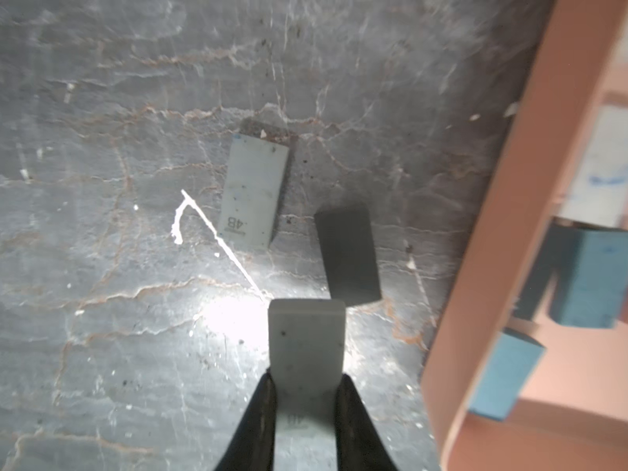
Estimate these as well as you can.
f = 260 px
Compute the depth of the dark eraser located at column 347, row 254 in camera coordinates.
131 mm.

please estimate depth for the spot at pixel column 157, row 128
120 mm.

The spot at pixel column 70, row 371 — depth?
145 mm.

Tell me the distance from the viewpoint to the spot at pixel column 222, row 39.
113 mm.

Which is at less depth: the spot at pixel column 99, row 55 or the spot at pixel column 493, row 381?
The spot at pixel column 99, row 55.

